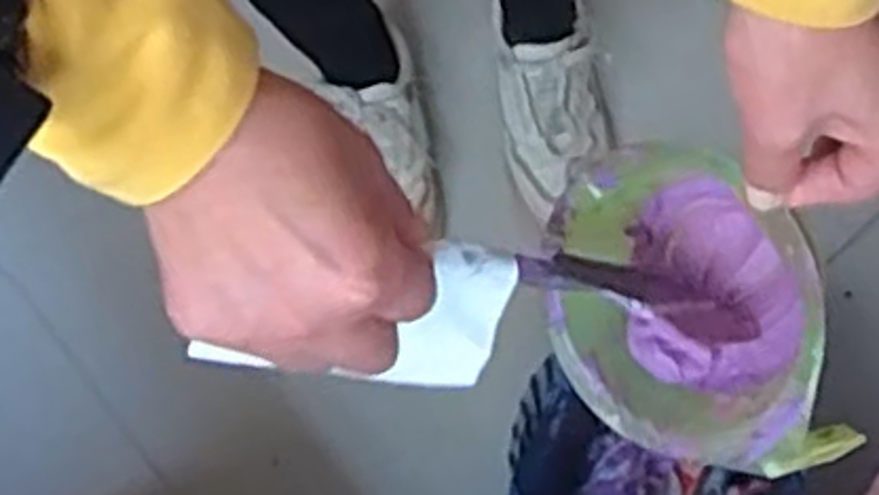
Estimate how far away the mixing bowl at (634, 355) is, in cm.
51.4
